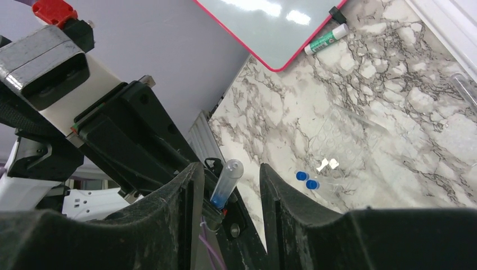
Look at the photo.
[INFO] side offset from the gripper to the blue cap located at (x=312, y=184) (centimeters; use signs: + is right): 10.4
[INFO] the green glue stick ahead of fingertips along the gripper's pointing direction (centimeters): 32.5
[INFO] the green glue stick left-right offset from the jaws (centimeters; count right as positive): 17.9
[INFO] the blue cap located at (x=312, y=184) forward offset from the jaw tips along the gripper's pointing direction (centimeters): 8.2
